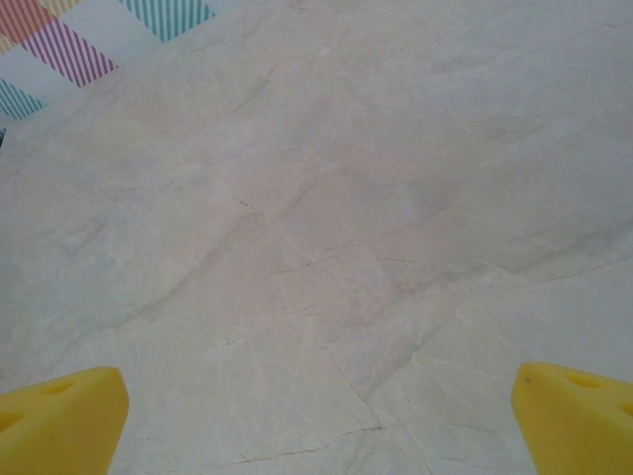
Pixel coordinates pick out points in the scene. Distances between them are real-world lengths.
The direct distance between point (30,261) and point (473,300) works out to 504 millimetres.
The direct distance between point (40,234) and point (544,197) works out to 541 millimetres.
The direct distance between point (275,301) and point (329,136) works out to 136 millimetres.
